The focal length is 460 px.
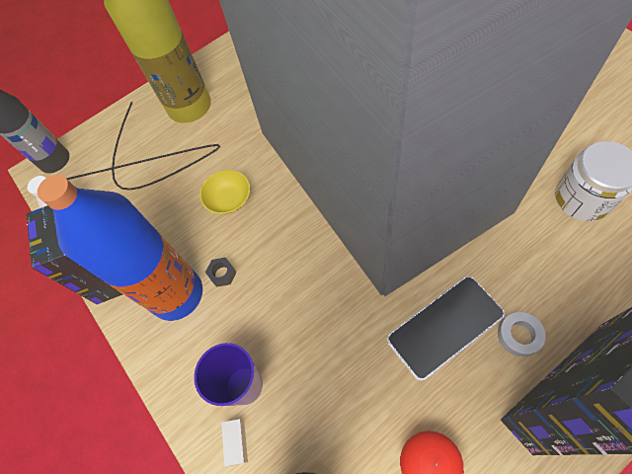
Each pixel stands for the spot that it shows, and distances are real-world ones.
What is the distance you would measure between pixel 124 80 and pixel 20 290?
0.964 meters

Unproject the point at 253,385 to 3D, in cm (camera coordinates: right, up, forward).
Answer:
(-7.6, -18.0, 55.8)

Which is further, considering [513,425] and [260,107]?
[260,107]

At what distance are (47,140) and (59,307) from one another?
0.937 m

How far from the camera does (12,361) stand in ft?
4.847

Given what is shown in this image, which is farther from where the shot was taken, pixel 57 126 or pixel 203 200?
pixel 57 126

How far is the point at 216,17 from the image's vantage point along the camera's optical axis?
82.37 inches

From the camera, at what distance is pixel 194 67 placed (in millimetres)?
792

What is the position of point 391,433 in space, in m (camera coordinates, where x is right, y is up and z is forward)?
(0.098, -0.255, 0.599)

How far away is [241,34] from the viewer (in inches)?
22.98

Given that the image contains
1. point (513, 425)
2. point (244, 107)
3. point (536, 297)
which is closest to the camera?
point (513, 425)

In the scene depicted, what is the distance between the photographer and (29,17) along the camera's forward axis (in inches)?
87.72

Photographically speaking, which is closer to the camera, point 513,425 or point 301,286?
point 513,425

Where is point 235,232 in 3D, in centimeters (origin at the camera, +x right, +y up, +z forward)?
(-13.1, 0.7, 75.1)

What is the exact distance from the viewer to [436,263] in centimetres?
69.3

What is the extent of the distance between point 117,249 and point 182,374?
0.825 feet

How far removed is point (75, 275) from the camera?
2.060ft

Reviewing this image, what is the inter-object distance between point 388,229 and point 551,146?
24.3 cm

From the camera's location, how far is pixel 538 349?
1.993 ft

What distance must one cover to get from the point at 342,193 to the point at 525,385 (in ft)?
1.158

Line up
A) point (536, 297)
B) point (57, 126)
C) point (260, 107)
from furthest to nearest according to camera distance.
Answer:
point (57, 126) → point (260, 107) → point (536, 297)

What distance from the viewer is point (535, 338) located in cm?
61.4

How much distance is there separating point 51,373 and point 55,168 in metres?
0.900
